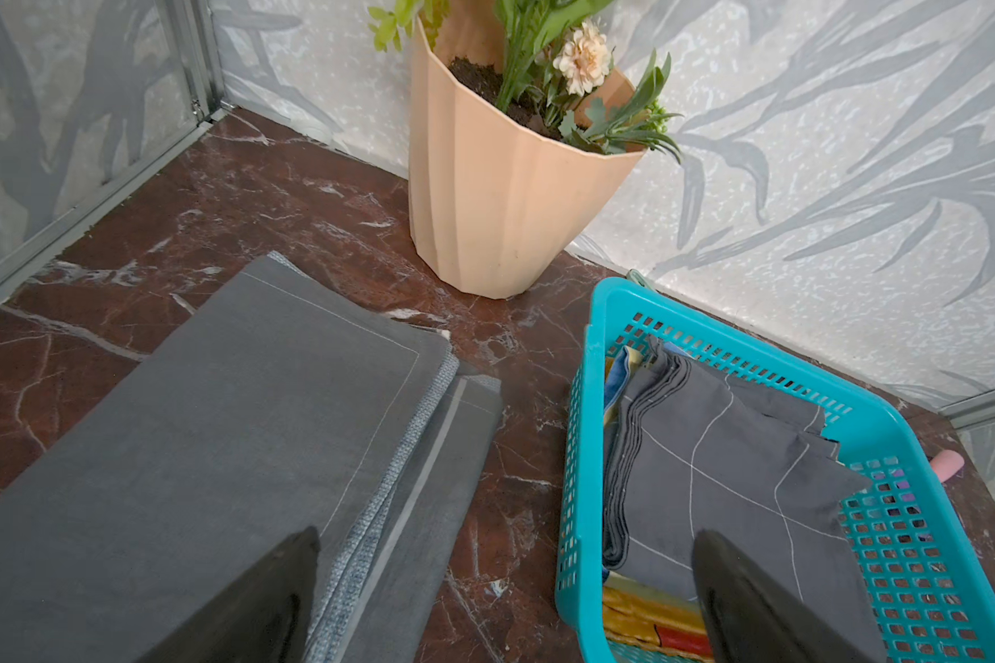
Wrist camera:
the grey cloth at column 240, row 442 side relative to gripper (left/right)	left
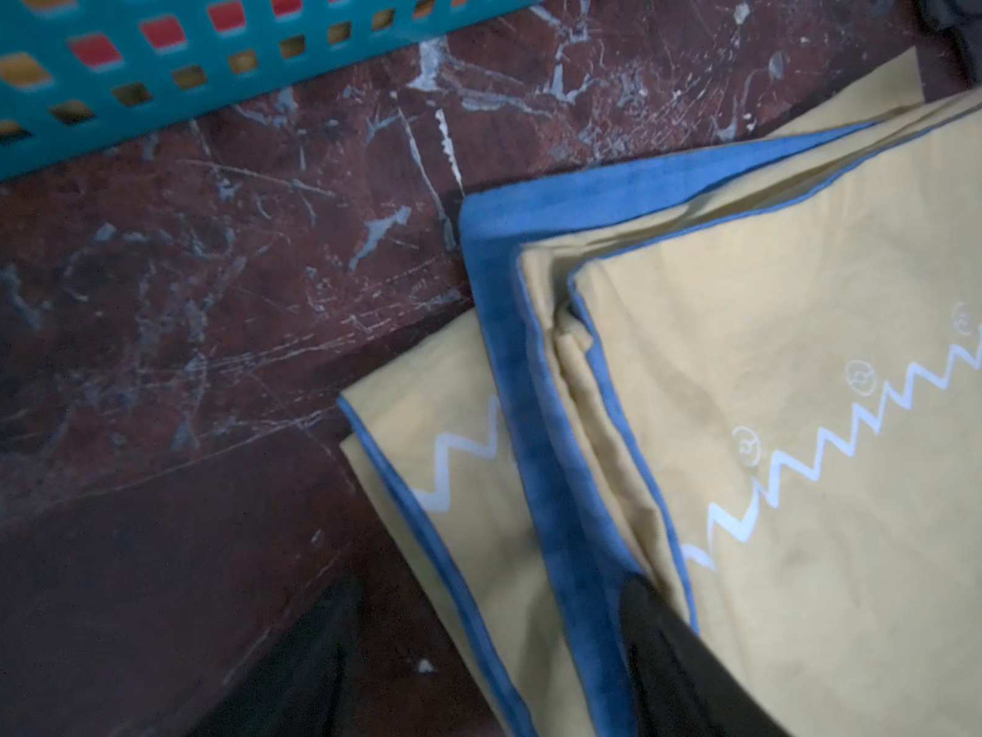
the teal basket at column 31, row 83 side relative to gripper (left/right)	left
